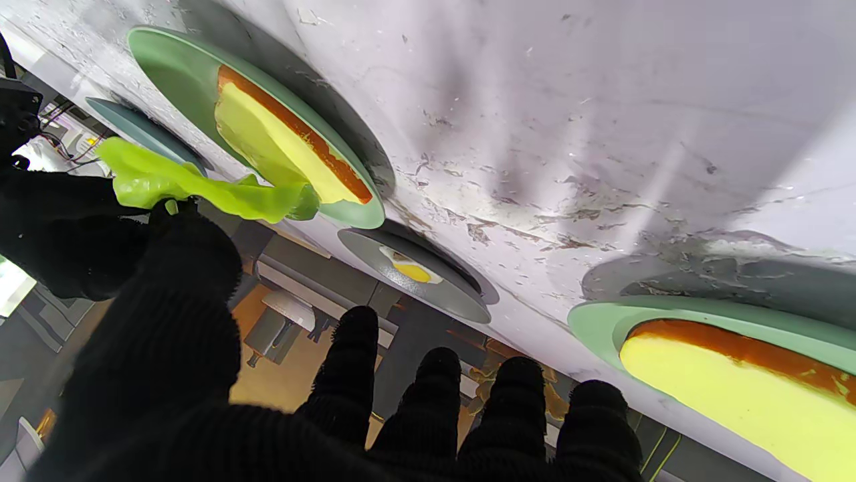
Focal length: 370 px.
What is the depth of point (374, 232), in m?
0.319
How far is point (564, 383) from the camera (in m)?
0.536
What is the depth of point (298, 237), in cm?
74.9
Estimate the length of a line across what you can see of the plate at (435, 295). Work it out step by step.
Real size ≈ 16.0 cm
Edge pixels: (347, 229), (489, 316)
Apparent size = √((489 - 347)² + (316 - 229)²) = 167 px
